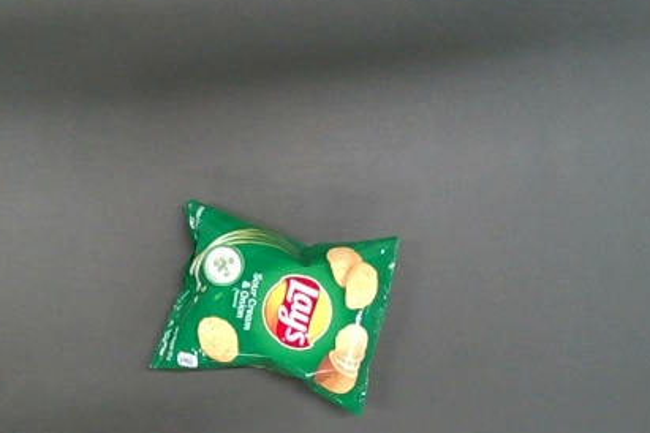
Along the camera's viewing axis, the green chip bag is 551 millimeters out.
